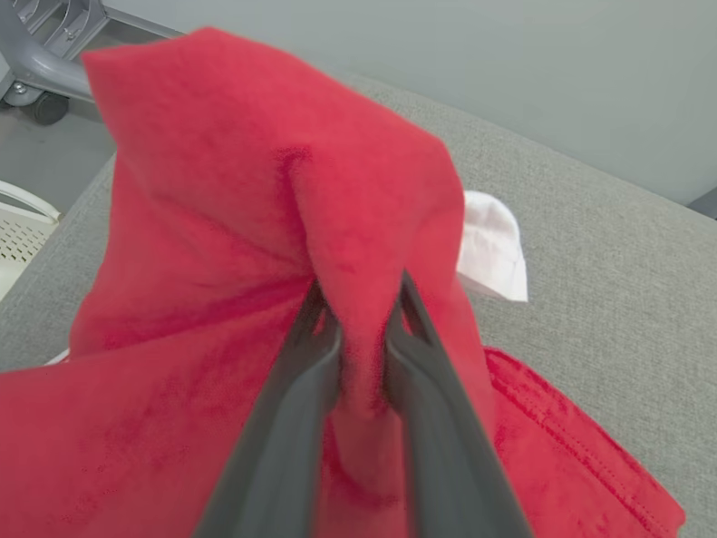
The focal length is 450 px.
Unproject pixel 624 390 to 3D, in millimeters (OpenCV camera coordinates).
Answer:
(126, 58, 213)

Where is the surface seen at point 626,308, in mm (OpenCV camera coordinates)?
(139, 21, 232)

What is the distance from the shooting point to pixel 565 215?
0.253 metres

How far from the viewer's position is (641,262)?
24.8cm

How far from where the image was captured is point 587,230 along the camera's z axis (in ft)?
0.821

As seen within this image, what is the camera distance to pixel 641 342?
0.226m

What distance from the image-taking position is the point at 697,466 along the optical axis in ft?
0.673

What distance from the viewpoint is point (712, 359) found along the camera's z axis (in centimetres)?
23.0

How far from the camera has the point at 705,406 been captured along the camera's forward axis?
218 mm

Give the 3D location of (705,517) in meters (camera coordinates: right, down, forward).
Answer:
(0.155, 0.111, 0.197)

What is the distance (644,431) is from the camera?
0.207 metres

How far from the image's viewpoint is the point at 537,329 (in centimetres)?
21.7
